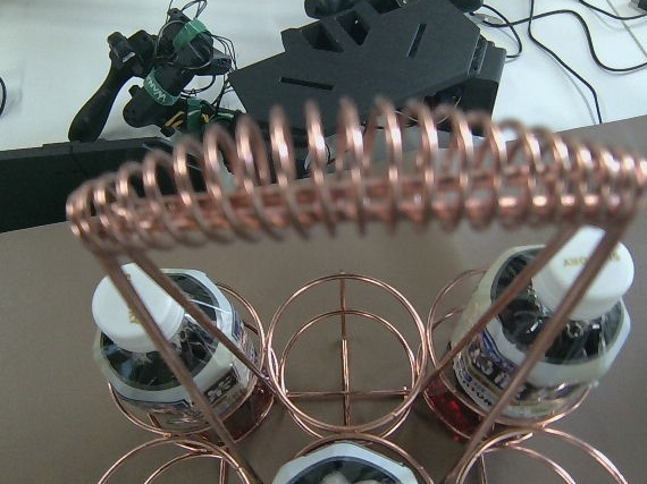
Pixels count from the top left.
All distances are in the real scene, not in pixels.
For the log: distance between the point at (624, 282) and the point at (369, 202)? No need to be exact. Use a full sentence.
The point at (369, 202) lies at a distance from the point at (624, 282) of about 136 mm.
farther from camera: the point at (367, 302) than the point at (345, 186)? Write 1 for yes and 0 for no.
1
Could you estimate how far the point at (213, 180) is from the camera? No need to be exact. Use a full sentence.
The point at (213, 180) sits 110 mm from the camera.
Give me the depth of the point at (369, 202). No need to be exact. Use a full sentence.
The camera is separated from the point at (369, 202) by 100 mm.
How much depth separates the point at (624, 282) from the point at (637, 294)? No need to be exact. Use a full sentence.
Relative to the camera, the point at (637, 294) is deeper than the point at (624, 282) by 224 mm.
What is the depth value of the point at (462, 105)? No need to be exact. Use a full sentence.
The camera sees the point at (462, 105) at a depth of 548 mm.
